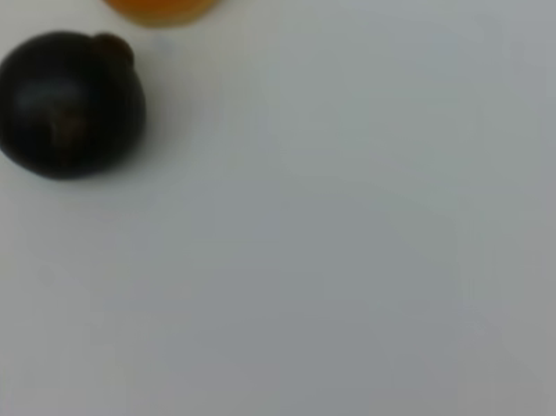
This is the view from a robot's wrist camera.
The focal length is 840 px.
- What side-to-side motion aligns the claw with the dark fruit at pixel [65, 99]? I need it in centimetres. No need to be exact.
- Maybe 8 cm left.
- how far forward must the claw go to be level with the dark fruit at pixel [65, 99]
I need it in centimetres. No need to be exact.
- 20 cm.
